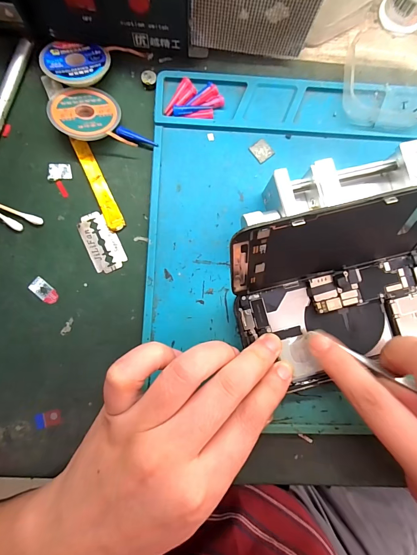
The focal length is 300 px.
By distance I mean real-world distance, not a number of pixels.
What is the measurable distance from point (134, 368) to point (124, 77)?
20.6cm

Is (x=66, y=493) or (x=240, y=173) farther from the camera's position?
(x=240, y=173)

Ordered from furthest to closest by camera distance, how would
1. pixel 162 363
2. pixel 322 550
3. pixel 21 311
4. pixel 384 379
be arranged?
pixel 322 550
pixel 21 311
pixel 384 379
pixel 162 363

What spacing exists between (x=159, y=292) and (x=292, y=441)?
5.22 inches

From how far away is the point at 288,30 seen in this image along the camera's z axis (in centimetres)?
19.8

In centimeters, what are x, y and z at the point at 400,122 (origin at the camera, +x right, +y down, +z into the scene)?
(14.0, -11.3, 21.6)

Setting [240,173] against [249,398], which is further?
[240,173]

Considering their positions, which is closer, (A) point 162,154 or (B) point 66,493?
(B) point 66,493

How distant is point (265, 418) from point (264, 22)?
0.25 m

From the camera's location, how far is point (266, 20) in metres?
0.20

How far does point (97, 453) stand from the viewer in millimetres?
154

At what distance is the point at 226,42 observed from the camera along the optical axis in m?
0.21

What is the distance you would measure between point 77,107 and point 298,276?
7.35 inches

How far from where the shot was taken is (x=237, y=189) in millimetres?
210

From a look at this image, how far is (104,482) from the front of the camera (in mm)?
146

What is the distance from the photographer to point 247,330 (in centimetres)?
19.6

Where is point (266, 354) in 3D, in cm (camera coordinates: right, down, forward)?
(3.5, 4.6, 17.9)

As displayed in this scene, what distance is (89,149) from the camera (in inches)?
8.21

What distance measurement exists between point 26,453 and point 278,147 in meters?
0.27

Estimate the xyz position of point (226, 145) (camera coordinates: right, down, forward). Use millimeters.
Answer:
(13, -95, 213)

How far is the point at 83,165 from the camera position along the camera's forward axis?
0.675 ft

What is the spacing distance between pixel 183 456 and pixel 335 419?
0.365ft

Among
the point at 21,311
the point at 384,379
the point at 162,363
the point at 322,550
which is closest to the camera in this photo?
the point at 162,363
